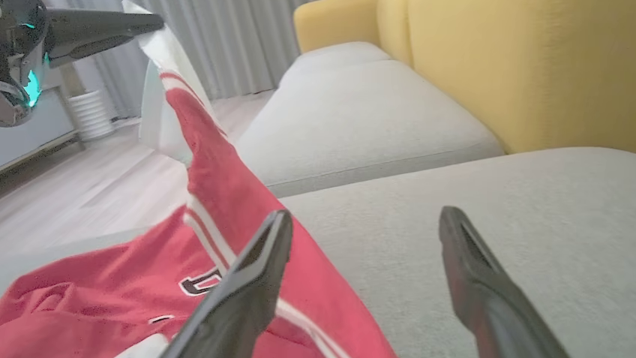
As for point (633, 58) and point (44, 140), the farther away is point (44, 140).
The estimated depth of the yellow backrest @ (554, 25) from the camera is 49.3 cm.
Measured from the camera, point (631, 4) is 45.3 cm away.
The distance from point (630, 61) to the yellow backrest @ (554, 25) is 12.2 cm.
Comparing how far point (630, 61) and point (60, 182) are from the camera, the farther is point (60, 182).
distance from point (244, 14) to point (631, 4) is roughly 354.1 cm
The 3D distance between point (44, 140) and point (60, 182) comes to 55.4 cm.
